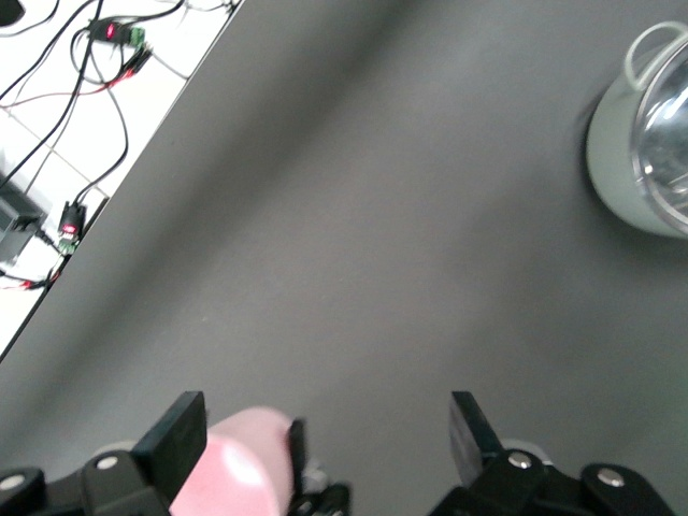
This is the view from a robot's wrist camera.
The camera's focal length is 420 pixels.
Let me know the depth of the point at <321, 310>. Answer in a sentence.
The point at <321, 310> is at a depth of 66.5 centimetres.
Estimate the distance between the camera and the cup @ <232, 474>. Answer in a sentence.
The cup @ <232, 474> sits 26.8 centimetres from the camera.
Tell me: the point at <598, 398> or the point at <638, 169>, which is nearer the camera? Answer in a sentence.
Between the point at <598, 398> and the point at <638, 169>, the lens is nearest to the point at <638, 169>.
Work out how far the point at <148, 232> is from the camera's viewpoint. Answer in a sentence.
The range from the camera to the point at <148, 232> is 67.8 centimetres.
